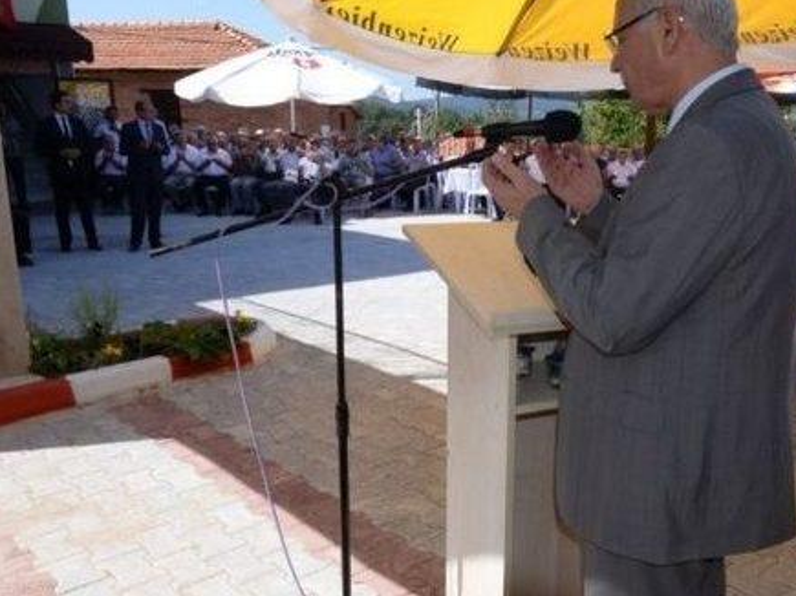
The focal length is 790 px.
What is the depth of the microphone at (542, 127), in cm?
206.4
